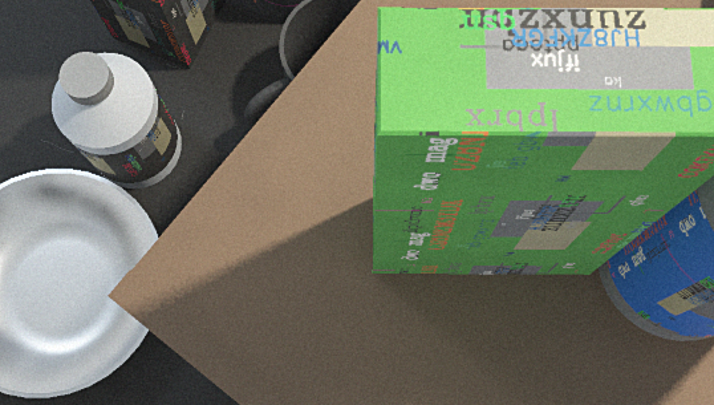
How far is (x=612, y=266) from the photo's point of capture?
369mm

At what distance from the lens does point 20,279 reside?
0.67 m

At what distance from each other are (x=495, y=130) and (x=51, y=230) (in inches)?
20.78

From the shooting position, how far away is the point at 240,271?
1.281ft

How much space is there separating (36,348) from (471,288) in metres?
0.39

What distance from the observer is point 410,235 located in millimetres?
320

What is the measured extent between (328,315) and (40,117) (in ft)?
1.34

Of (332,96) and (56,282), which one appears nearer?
(332,96)

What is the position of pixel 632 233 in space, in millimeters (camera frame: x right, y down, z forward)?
(92, 10, 314)

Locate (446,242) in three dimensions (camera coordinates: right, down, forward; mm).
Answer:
(31, 14, 330)

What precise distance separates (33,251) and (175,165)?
117mm

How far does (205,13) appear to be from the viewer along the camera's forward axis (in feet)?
2.29

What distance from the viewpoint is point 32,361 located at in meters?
0.65

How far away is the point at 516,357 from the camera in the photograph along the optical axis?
38.0cm

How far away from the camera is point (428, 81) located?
221mm

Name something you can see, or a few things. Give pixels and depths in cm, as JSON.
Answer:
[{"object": "bowl", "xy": [41, 283], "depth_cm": 67.0}]
